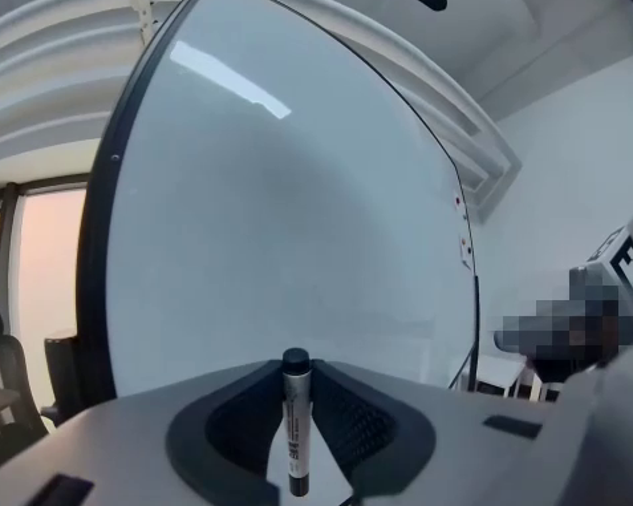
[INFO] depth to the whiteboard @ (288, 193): 185 mm
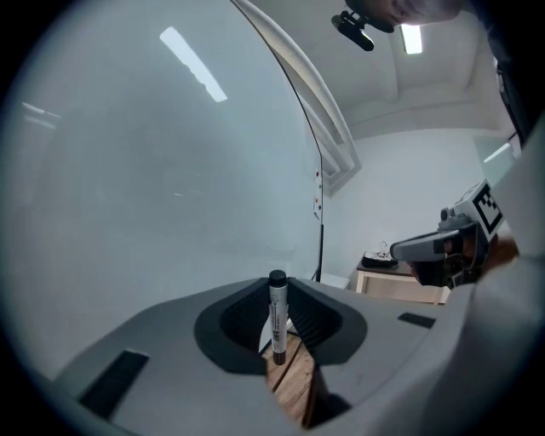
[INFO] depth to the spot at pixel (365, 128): 1640 mm
